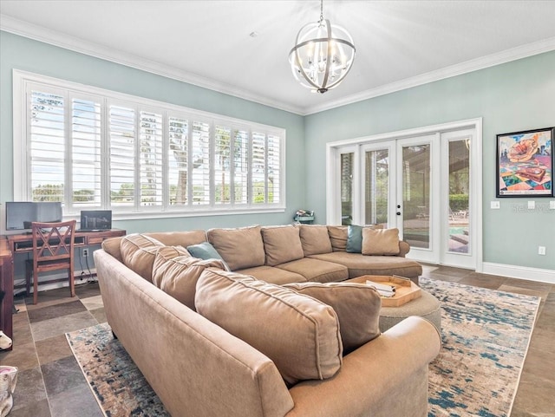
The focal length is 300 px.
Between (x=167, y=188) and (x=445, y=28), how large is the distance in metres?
4.38

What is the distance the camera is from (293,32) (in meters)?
3.79

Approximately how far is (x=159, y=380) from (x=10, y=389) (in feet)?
3.48

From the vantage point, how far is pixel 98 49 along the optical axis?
413 centimetres

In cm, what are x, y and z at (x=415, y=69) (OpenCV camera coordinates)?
(223, -224, 491)

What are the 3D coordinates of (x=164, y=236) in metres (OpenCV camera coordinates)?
(-1.04, 0.25, 2.79)

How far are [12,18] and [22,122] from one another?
1.16 metres

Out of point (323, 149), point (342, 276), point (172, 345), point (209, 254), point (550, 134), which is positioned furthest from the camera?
point (323, 149)

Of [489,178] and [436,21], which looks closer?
[436,21]

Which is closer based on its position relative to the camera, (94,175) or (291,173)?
(94,175)

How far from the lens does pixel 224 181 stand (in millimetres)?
5645

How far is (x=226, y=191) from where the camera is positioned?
18.6ft

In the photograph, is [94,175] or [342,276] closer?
[342,276]

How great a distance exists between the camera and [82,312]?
3.06 m

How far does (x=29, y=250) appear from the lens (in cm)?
334

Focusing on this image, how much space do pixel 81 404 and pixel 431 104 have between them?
5.76m

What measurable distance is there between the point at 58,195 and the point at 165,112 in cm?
194

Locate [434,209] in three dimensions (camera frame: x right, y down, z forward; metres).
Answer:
(2.68, 0.01, 5.19)

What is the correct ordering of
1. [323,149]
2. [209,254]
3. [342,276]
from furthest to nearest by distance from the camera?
[323,149], [342,276], [209,254]

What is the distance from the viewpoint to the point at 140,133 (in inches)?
180

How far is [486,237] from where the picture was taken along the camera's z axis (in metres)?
4.57

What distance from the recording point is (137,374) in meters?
1.96

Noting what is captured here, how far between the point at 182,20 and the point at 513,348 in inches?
177
